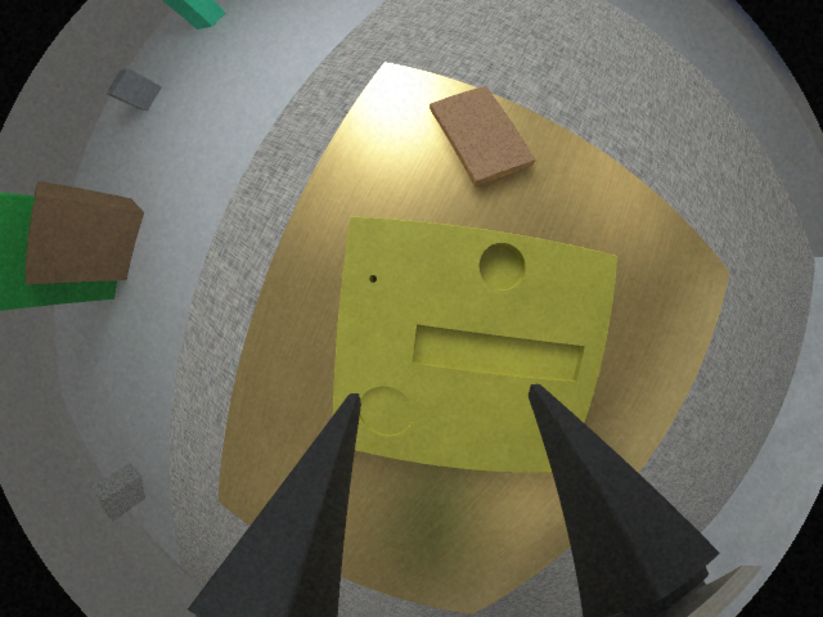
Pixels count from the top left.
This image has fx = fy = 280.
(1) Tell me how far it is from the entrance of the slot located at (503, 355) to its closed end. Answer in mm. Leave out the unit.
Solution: 7
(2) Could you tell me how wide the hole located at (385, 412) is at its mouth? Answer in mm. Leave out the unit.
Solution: 42
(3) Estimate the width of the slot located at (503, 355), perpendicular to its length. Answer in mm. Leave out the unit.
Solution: 28
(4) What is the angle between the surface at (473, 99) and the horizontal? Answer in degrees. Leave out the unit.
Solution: 0
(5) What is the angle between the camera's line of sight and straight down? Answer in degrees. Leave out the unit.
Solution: 9
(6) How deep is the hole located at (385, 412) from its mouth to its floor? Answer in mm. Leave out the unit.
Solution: 3
